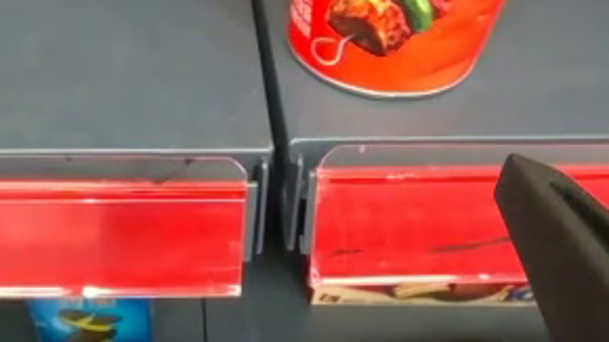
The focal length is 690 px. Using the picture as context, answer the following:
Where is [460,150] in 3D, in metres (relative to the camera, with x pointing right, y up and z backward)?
(0.046, 0.006, -0.220)

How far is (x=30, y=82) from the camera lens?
214 mm

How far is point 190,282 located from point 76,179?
4.9 cm

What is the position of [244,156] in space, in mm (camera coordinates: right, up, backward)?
(-19, 4, -208)

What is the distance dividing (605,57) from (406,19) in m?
0.086

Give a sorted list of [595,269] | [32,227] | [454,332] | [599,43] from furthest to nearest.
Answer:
1. [454,332]
2. [599,43]
3. [32,227]
4. [595,269]

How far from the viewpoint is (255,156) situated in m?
0.209

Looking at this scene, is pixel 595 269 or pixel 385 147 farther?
pixel 385 147

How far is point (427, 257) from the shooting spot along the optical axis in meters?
0.225

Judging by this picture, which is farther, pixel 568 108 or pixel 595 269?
pixel 568 108

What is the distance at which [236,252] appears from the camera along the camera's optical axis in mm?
213

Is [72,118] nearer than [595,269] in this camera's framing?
No

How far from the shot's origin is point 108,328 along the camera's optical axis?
0.519 metres

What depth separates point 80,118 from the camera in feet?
0.680

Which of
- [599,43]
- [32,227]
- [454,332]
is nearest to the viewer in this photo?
[32,227]

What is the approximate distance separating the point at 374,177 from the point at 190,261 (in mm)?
62

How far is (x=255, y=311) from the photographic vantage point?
23.77 inches

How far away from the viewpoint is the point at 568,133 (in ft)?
0.756

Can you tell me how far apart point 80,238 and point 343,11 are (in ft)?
0.345

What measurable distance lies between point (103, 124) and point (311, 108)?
0.066 metres

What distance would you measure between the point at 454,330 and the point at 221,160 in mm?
465

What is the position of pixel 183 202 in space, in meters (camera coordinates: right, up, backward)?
(-0.037, -0.009, -0.202)

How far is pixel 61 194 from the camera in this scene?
0.195 meters
